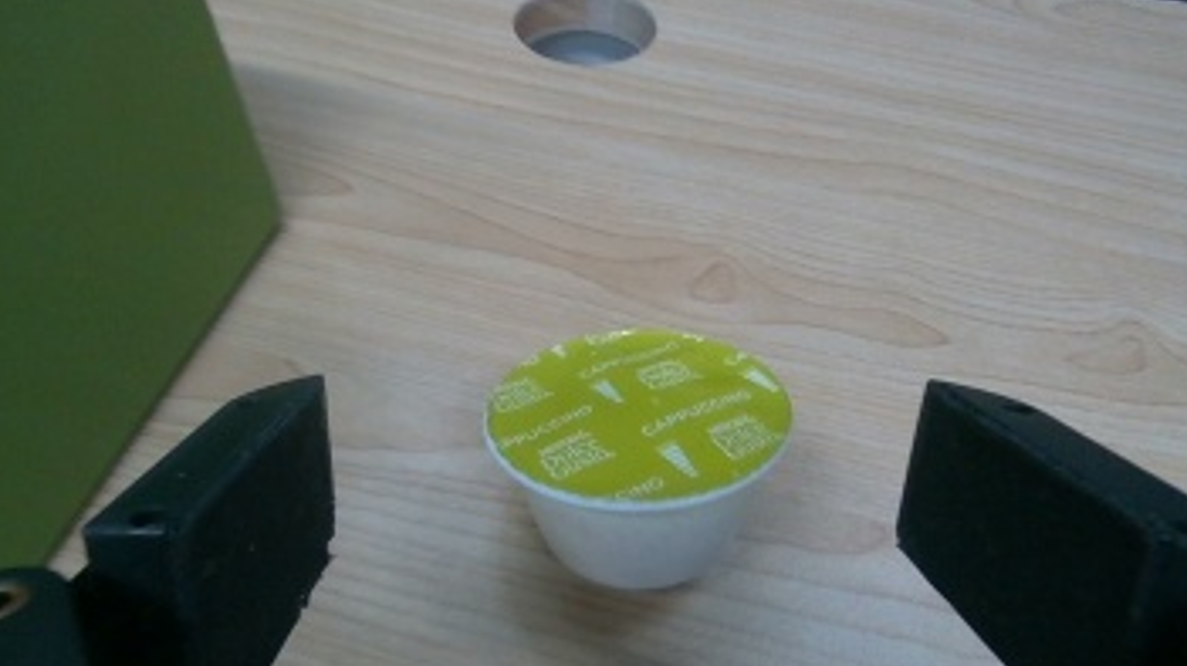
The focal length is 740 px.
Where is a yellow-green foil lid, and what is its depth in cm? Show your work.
Position in the image: (640, 447)
Edge pixels: (488, 415), (789, 415)
Size in pixels = 789 - 488 = 301 px
True size ≈ 5.3 cm
Depth = focal length * true size / size in pixels = 740 * 5.3 / 301 = 13.0 cm
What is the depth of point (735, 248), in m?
0.199
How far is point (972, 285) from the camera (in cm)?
19.4
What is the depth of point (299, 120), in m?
0.226
